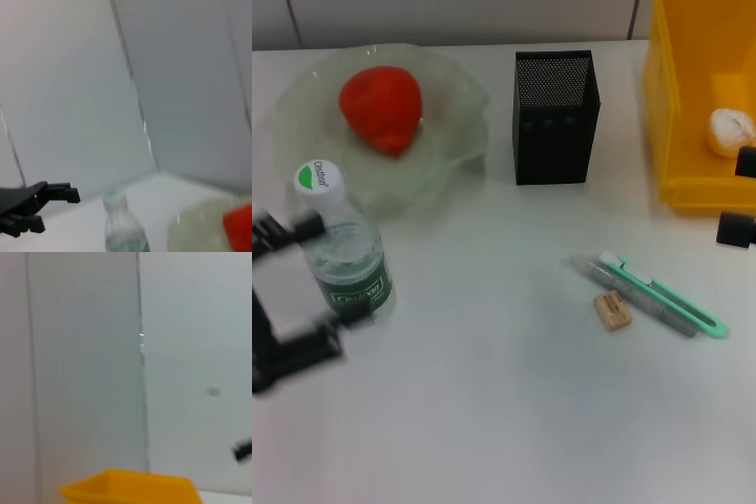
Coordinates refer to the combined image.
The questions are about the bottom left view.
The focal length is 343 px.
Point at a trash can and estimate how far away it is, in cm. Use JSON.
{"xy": [137, 494], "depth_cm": 65.5}
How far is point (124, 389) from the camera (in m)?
0.89
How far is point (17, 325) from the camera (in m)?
0.61
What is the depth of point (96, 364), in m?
0.79
